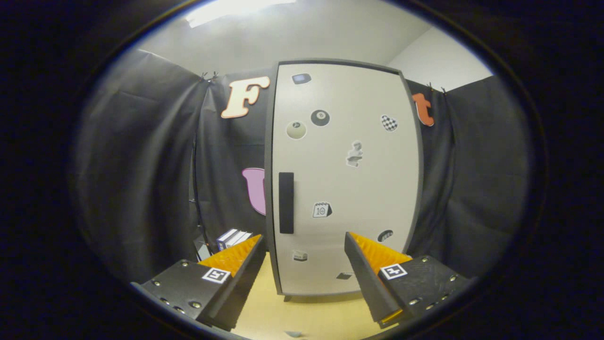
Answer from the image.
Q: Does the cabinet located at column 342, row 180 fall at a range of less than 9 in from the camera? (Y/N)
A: N
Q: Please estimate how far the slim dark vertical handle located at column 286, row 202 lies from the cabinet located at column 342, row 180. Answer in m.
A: Around 0.130 m.
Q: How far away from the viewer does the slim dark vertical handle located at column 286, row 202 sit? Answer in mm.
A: That's 309 mm.
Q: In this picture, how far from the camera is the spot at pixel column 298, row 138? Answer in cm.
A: I'd say 31.9 cm.
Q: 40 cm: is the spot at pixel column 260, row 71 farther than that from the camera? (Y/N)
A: Y
